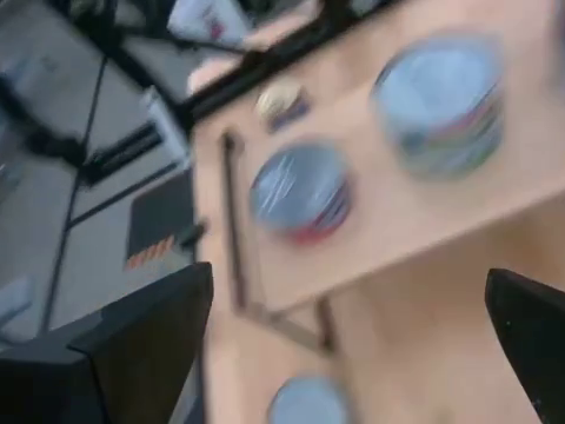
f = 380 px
nearer of the spot at pixel [181, 187] and the spot at pixel [380, 270]	the spot at pixel [380, 270]
viewer distance to the spot at pixel [190, 137]	0.772 meters
the spot at pixel [418, 337] or the spot at pixel [173, 256] farther away	the spot at pixel [173, 256]
the spot at pixel [478, 279] distance from viewpoint	0.373 meters
